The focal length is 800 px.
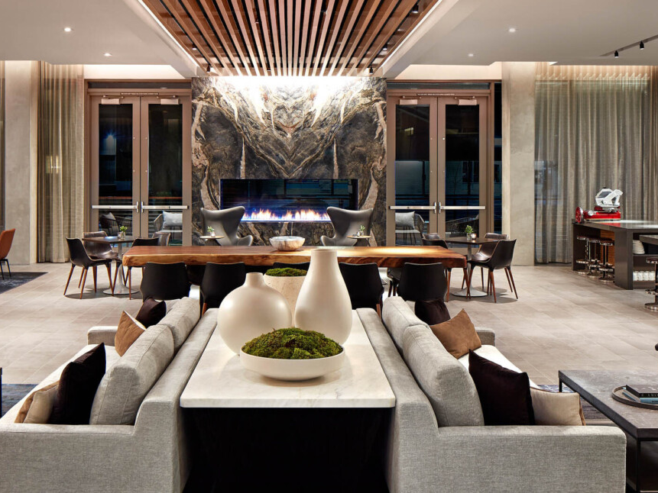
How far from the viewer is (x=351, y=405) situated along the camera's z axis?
310 cm

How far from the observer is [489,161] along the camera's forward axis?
539 inches

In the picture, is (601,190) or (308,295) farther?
(601,190)

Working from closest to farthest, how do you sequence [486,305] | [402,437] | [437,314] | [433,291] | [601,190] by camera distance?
[402,437] < [437,314] < [433,291] < [486,305] < [601,190]

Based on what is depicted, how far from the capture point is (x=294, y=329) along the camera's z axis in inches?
135

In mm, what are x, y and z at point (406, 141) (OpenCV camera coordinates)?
(1298, -1779, 13620)

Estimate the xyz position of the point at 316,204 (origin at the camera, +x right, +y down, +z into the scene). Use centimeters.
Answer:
(-22, -71, 1340)

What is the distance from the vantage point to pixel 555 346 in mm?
7016

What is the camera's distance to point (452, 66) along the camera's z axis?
13580mm

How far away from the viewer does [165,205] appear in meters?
13.5

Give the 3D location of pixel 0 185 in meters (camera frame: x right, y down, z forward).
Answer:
(-5.48, -1.03, 13.09)

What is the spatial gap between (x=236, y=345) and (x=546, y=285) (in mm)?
8172

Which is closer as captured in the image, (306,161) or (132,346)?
(132,346)

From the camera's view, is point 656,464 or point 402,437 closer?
point 402,437

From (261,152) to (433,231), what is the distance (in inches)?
126

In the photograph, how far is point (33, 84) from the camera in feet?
42.6

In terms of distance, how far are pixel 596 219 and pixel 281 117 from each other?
5.10m

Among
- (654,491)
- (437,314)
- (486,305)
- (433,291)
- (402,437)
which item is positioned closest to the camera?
(402,437)

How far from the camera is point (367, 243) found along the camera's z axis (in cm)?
992

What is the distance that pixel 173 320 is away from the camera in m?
4.32

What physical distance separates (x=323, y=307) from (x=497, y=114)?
1060 centimetres

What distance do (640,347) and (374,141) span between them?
686 centimetres

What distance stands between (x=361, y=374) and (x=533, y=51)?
8116mm
